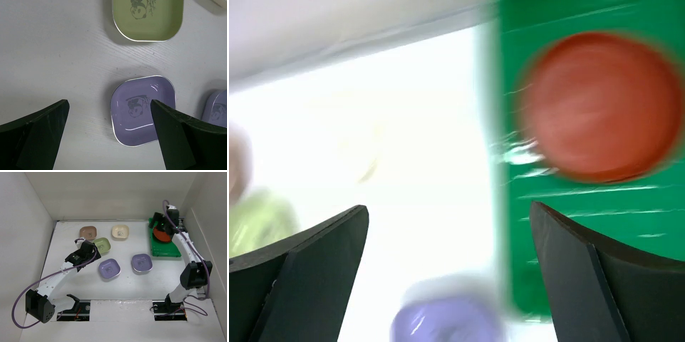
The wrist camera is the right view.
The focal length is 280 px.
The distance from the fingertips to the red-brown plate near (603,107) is 0.272 meters.
